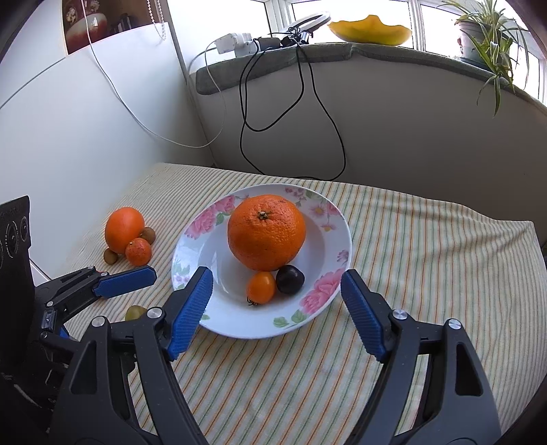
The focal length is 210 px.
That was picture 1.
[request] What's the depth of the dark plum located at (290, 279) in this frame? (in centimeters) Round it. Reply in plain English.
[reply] The camera is 17 centimetres from the dark plum located at (290, 279).
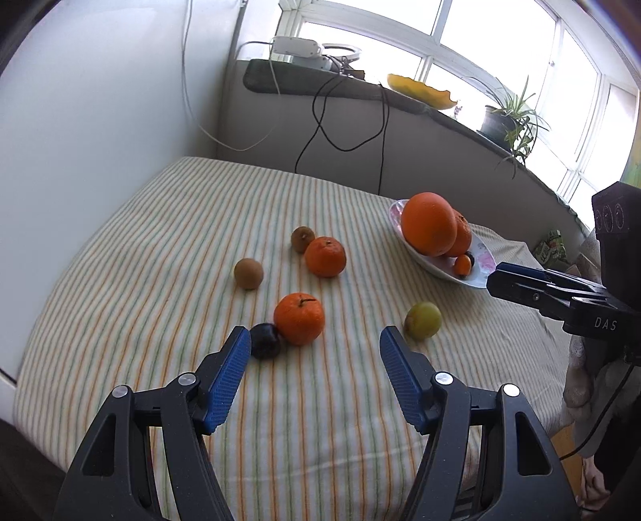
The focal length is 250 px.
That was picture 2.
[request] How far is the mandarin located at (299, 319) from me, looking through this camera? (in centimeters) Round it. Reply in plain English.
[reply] I'd say 16 centimetres.
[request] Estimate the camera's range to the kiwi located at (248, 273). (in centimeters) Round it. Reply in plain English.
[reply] The depth is 19 centimetres.
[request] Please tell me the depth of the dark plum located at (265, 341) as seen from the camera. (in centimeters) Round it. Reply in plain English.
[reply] Estimated at 16 centimetres.
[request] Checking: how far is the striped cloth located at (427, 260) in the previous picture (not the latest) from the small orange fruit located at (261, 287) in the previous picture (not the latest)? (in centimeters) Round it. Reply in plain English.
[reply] It's about 17 centimetres.
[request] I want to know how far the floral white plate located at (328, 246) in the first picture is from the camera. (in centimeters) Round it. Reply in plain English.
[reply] I'd estimate 19 centimetres.
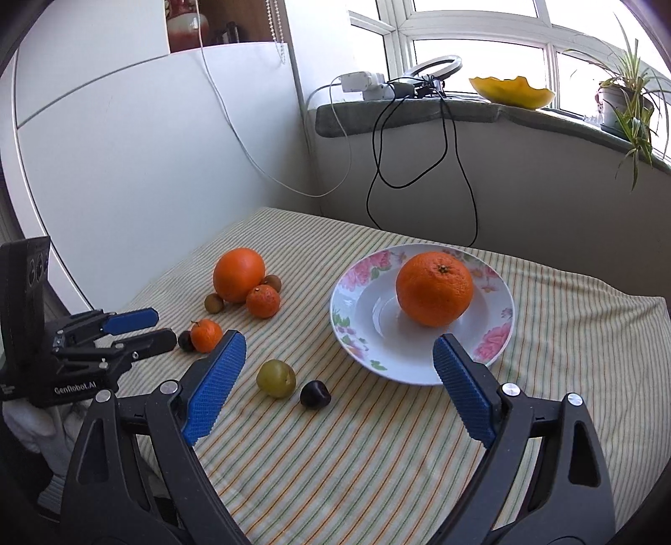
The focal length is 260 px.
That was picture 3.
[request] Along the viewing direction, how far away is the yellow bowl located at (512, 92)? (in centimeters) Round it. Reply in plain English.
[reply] Close to 30 centimetres.
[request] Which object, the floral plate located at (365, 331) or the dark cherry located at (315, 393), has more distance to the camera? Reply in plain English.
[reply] I think the floral plate.
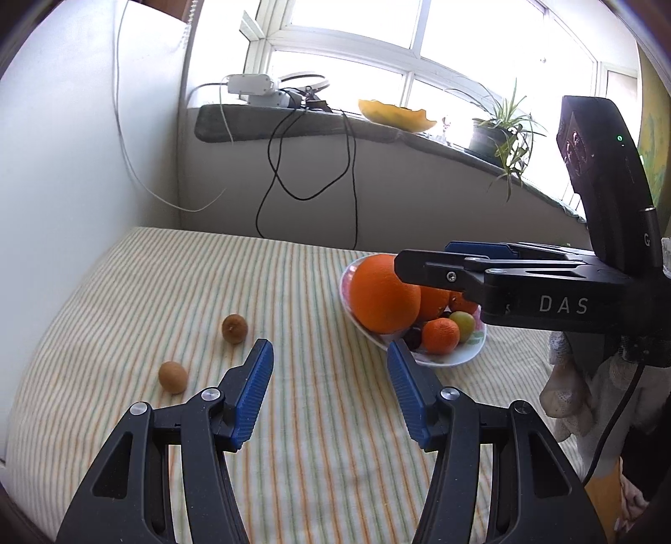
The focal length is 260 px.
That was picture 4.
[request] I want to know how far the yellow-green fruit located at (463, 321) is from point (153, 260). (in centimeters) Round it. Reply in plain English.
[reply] Close to 38 centimetres.
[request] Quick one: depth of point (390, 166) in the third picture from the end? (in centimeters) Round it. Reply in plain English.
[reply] Somewhere near 56 centimetres.
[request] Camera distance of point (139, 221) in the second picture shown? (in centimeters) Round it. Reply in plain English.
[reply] 22 centimetres from the camera.
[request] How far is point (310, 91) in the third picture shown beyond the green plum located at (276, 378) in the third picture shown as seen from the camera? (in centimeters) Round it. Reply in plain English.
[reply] Looks like 37 centimetres.
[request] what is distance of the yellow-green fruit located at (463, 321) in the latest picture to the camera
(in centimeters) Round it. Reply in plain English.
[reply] The yellow-green fruit located at (463, 321) in the latest picture sits about 24 centimetres away.
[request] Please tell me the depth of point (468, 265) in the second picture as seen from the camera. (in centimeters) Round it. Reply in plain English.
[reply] Close to 27 centimetres.
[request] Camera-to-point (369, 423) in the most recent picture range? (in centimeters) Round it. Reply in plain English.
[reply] Close to 18 centimetres.
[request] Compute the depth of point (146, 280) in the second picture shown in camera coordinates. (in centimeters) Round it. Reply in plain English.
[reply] Maybe 18 centimetres.
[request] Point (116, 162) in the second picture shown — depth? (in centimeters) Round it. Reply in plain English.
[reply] Depth: 20 centimetres.
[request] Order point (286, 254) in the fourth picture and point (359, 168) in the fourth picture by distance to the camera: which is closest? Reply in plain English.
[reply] The closer one is point (286, 254) in the fourth picture.
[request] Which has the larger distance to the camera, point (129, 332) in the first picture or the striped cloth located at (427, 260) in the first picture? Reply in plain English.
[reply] The striped cloth located at (427, 260) in the first picture sits farther back.
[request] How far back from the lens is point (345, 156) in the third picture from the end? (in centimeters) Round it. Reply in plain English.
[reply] It's roughly 55 centimetres from the lens.
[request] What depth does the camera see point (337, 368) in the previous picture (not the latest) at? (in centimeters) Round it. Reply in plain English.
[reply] That's 22 centimetres.
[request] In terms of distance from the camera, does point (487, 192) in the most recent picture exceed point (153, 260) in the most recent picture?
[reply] yep
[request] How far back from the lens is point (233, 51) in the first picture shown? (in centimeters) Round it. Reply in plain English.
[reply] It's roughly 45 centimetres from the lens.
